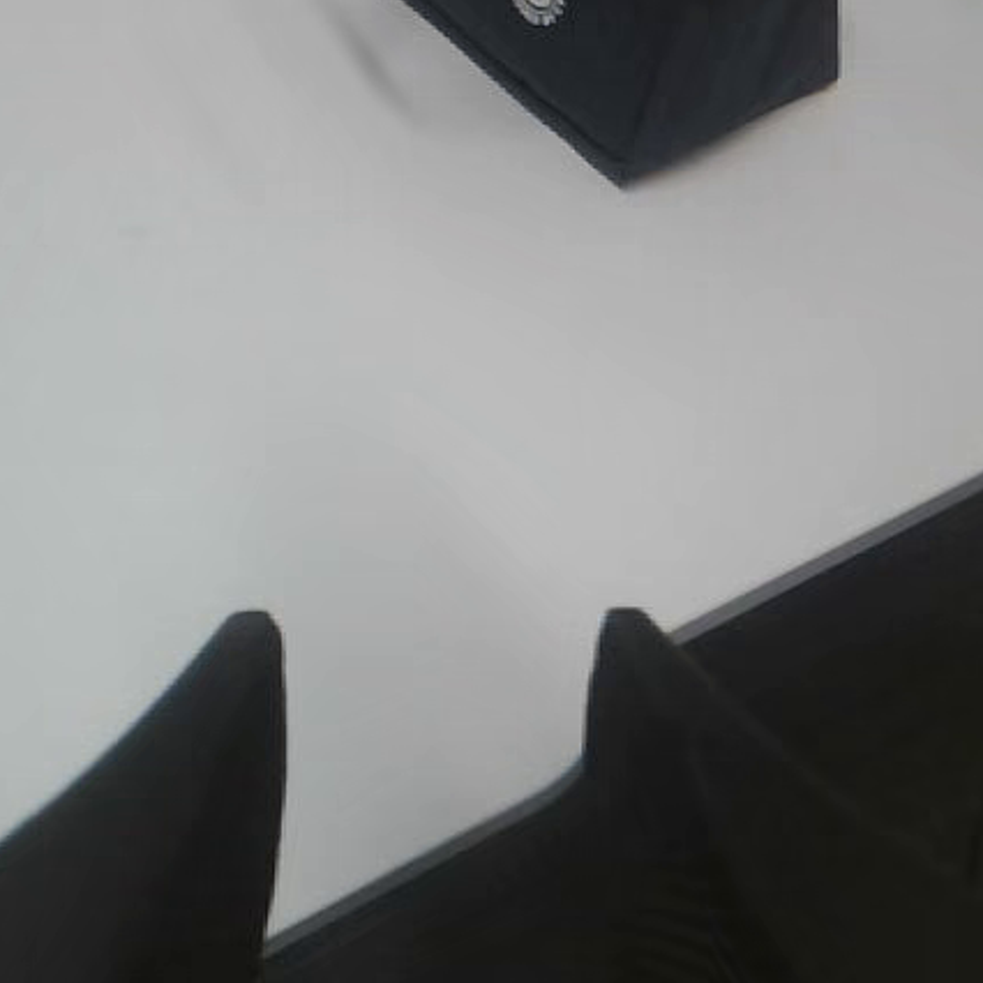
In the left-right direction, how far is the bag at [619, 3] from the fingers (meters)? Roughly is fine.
right: 0.07
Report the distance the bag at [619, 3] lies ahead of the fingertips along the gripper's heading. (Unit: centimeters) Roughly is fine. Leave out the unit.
36
